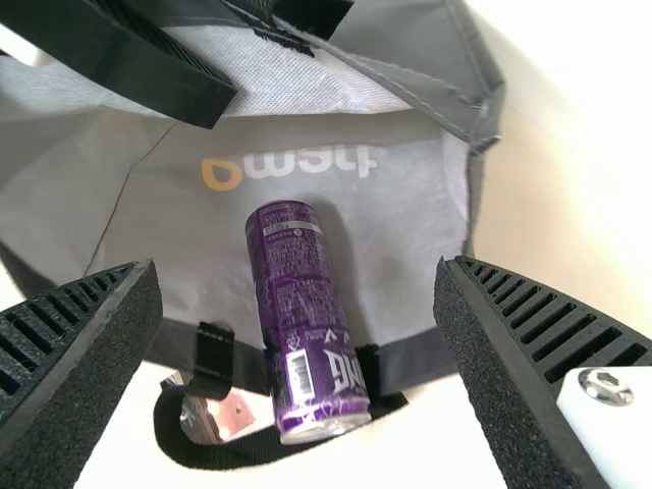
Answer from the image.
For the can at [302, 306] and pixel [236, 262], whose distance to the camera is larger?
[a] the can at [302, 306] [b] pixel [236, 262]
b
How far from the camera would you say pixel [144, 111] is?
[a] 0.162 meters [b] 0.069 meters [c] 0.248 meters [d] 0.105 meters
a
I'd like the distance from the camera to pixel [378, 230].
[a] 0.311 meters [b] 0.627 meters
a
How far away from the viewer does pixel [101, 55] sit?
[a] 0.291 meters [b] 0.138 meters [c] 0.613 meters [d] 1.292 meters
b
What distance is pixel [361, 99] from the camera at?
[a] 0.179 meters [b] 0.273 meters
a
depth from camera for pixel [284, 106]
[a] 0.106 meters [b] 0.323 meters [c] 0.563 meters [d] 0.185 meters
d
